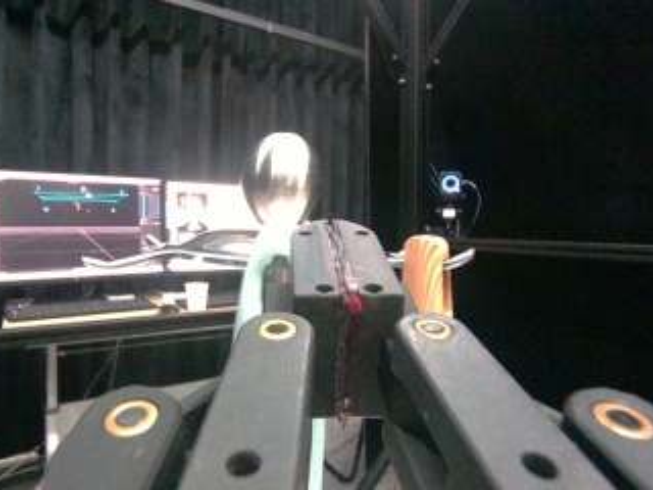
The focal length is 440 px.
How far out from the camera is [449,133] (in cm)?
150.9

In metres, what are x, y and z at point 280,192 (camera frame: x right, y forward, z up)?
(-0.017, 0.161, 0.019)

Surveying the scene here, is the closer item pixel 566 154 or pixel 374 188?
pixel 566 154

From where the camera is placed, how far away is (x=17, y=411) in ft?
5.478

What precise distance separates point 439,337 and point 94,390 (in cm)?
193.7

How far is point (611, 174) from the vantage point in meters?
1.143

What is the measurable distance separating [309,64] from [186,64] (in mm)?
687

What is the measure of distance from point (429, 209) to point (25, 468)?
6.015 ft

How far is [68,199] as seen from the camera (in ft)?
4.492

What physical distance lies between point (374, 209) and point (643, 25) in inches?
33.14

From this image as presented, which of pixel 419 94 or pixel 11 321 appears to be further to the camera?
pixel 419 94

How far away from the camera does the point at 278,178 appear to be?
160 mm

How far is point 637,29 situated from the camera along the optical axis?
108.7 centimetres

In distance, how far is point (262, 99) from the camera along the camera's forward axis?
87.37 inches

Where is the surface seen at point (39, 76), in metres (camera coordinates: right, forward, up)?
(-1.115, 1.622, 0.656)

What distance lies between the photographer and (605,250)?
1108mm

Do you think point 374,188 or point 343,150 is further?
point 343,150

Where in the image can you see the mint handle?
(256, 295)
